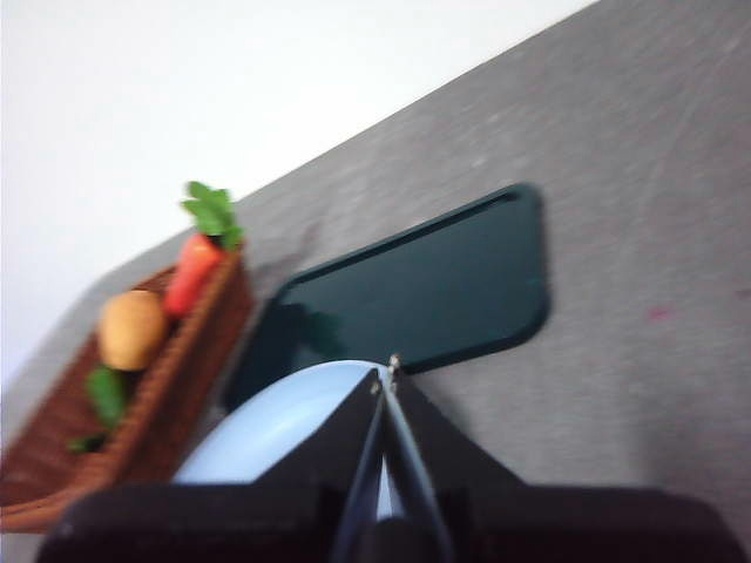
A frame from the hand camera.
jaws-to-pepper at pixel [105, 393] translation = 240mm to the left / 185mm down / 277mm forward
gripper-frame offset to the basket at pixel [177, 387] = 151mm to the left / 141mm down / 218mm forward
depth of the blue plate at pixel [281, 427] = 348mm
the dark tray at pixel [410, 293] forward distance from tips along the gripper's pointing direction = 242mm
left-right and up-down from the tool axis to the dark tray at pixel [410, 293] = 19mm to the right / 77mm down
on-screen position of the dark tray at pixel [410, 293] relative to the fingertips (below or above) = above
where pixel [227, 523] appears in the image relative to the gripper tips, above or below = below
